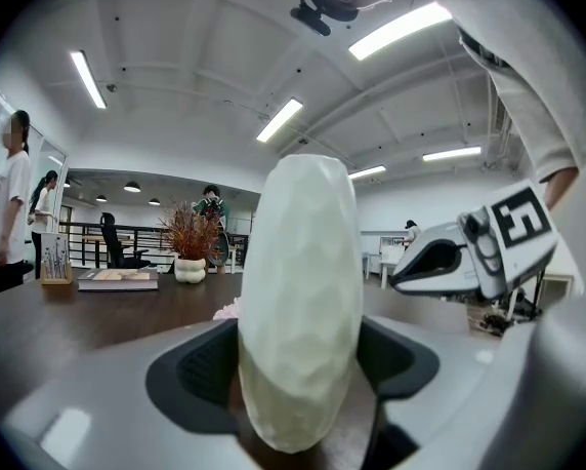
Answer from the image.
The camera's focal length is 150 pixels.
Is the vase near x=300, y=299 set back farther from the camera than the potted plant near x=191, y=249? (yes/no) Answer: No
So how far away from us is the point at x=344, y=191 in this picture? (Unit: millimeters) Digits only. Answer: 86
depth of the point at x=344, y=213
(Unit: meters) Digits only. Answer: 0.082
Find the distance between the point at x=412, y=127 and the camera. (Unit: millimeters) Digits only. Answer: 2483
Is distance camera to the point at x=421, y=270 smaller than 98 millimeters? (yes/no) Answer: No
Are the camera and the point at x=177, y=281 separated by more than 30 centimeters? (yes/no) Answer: Yes
